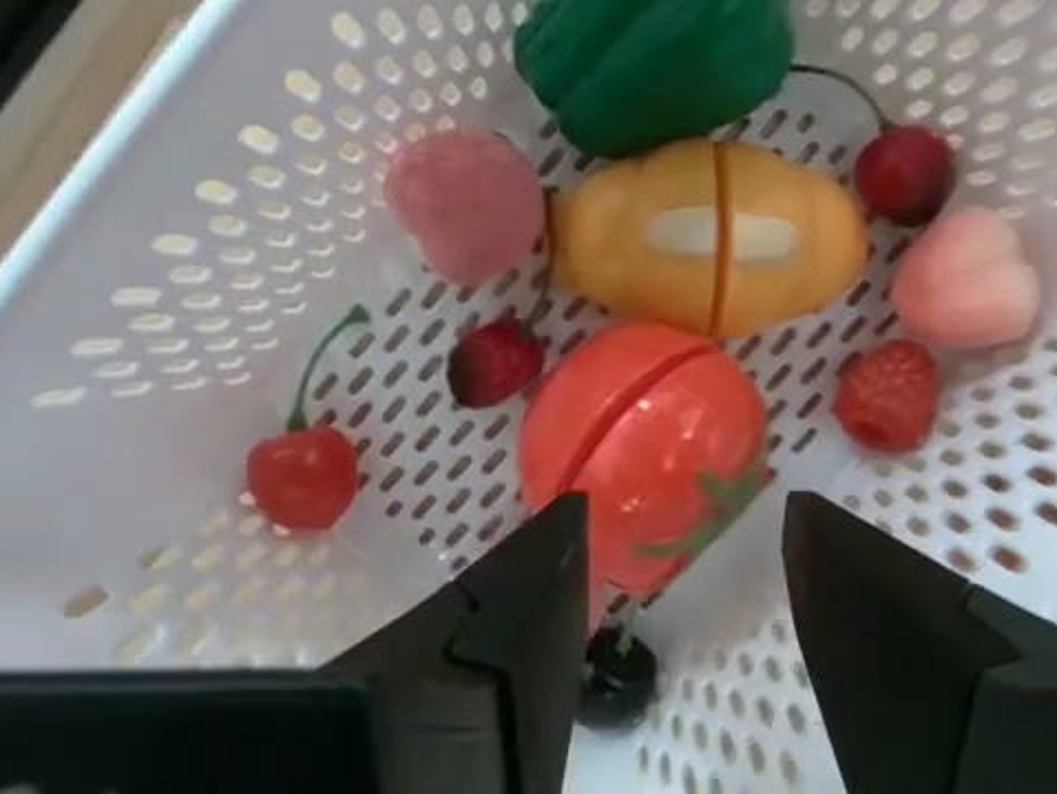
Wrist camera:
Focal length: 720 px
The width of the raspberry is 0.02 m.
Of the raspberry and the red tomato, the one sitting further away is the raspberry.
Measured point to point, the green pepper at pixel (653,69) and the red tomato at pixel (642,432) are 0.07 m apart.
